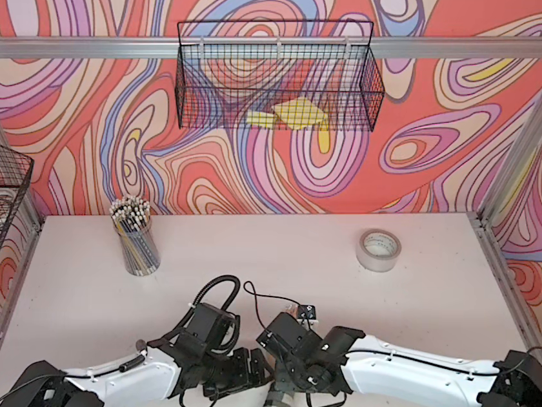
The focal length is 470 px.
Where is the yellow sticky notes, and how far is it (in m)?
(299, 112), 0.926 m
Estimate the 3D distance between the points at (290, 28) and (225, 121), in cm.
24.0
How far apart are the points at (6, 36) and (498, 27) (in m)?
0.946
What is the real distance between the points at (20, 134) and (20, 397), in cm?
78.0
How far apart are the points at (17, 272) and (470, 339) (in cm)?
106.1
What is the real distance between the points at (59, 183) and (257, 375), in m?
0.729
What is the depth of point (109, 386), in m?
0.524
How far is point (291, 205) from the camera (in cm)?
124.9
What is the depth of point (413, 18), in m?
0.901
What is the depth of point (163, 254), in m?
1.154
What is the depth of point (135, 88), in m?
0.998
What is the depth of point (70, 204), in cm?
123.6
